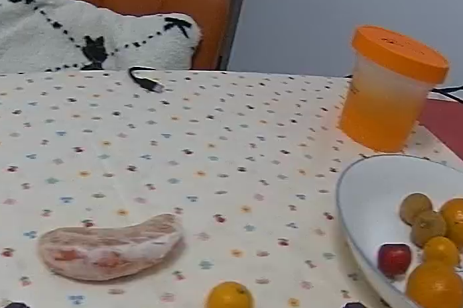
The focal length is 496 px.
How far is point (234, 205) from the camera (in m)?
0.35
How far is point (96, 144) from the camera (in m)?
0.39
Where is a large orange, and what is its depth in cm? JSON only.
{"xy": [437, 289], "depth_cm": 25.7}
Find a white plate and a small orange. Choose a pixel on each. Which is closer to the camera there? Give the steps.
White plate: at (366, 199), depth ≈ 34.9 cm
Small orange: at (230, 305), depth ≈ 25.0 cm
Comparison: 25.0 < 34.9
Closer: small orange
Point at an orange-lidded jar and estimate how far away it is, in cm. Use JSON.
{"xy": [389, 96], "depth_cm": 43.9}
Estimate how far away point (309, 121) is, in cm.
48.8
